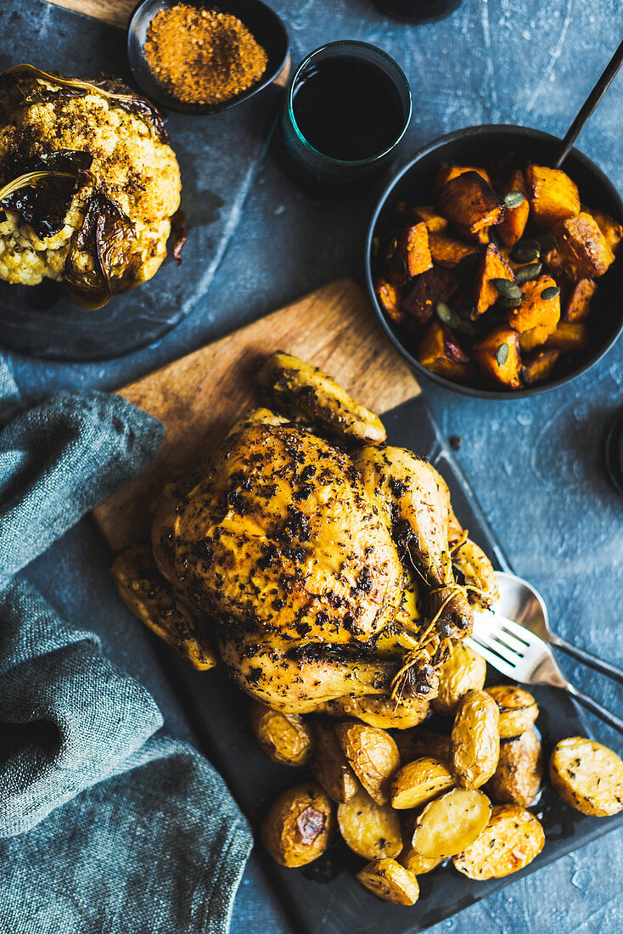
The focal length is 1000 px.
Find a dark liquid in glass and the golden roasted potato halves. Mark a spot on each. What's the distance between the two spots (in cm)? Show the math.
Dark liquid in glass: at (347, 109), depth ~ 68.6 cm
Golden roasted potato halves: at (474, 739), depth ~ 63.4 cm
Offset in the image plane ~ 42.4 cm
Depth offset = 68.6 - 63.4 = 5.2 cm
Straight-line distance = sqrt(offset in the image plane**2 + depth offset**2) = sqrt(42.4**2 + 5.2**2) = 42.7 cm
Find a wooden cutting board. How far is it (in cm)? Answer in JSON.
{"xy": [232, 391], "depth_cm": 70.2}
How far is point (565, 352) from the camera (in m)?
0.692
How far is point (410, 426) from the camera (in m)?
0.715
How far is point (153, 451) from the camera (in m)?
0.676
